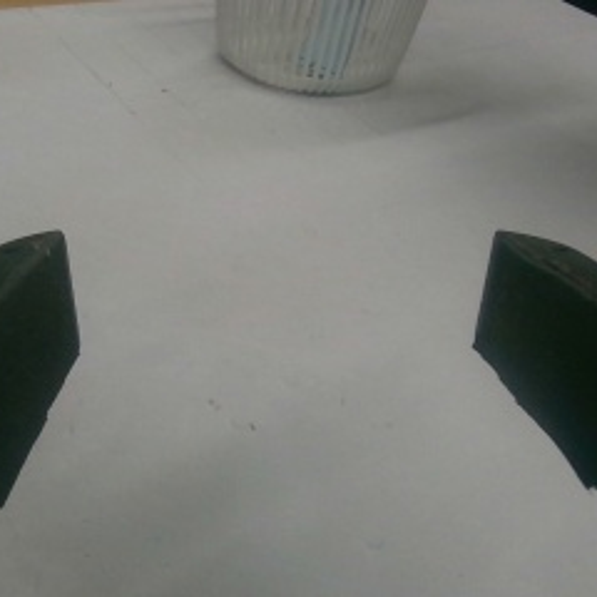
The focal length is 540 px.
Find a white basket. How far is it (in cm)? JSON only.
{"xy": [319, 46], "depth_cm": 30.3}
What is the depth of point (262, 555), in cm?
14.0
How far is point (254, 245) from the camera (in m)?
0.23
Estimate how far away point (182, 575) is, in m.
0.13
